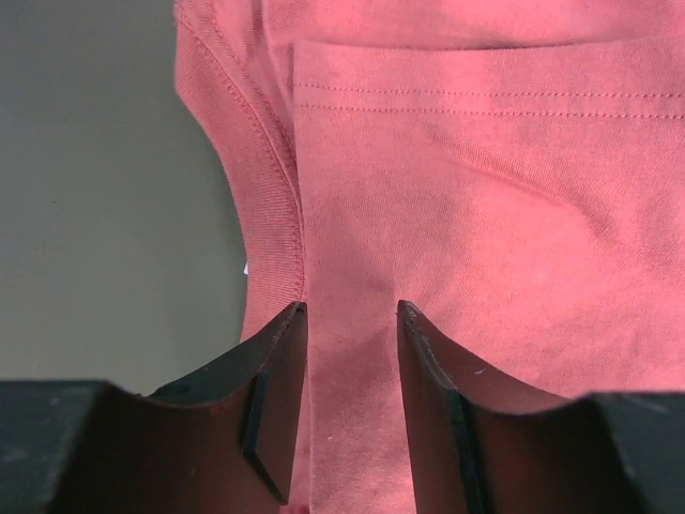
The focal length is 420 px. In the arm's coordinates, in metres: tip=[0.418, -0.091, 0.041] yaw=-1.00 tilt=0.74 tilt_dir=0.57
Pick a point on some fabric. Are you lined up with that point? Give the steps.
Fabric: pixel (482, 193)
Spot straight below the gripper: (350, 304)
Error right in the picture ≈ 0.049 m
Error up in the picture ≈ 0.042 m
Picture right, in the arm's axes = (cos(yaw), sin(yaw)) = (cos(-1.00), sin(-1.00)) = (0.540, -0.841)
Picture up, in the arm's axes = (-sin(yaw), cos(yaw)) = (0.841, 0.540)
Move = error right × picture right + error up × picture up = 0.049 × (0.540, -0.841) + 0.042 × (0.841, 0.540) = (0.062, -0.019) m
New position = tip + move = (0.418, -0.091) + (0.062, -0.019) = (0.480, -0.110) m
Distance to move = √(0.062² + (-0.019)²) = 0.065 m
Lined up (within 0.02 m)? 0.065 ≥ 0.02, so no
